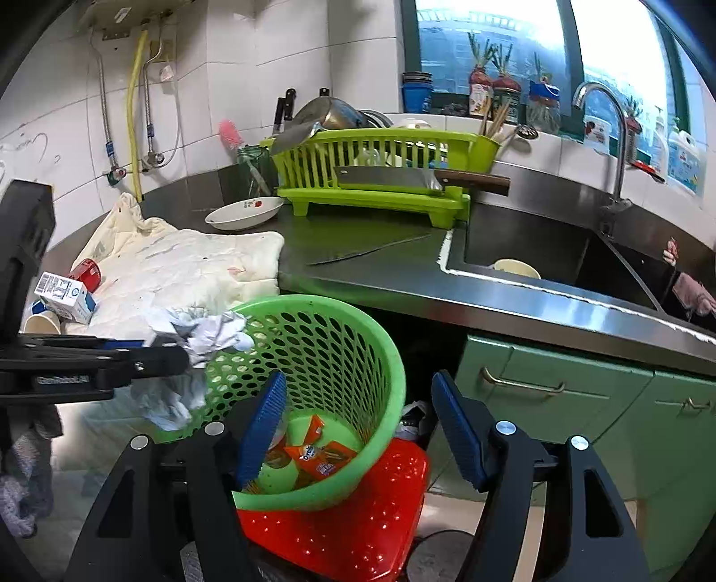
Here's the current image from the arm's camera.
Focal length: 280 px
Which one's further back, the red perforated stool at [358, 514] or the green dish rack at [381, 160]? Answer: the green dish rack
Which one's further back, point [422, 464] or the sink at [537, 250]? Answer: the sink at [537, 250]
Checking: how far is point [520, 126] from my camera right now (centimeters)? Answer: 50.2 centimeters
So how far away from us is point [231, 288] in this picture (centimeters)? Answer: 35.1 centimeters
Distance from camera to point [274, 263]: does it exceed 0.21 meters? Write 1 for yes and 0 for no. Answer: 1
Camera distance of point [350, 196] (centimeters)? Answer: 48.0 centimeters
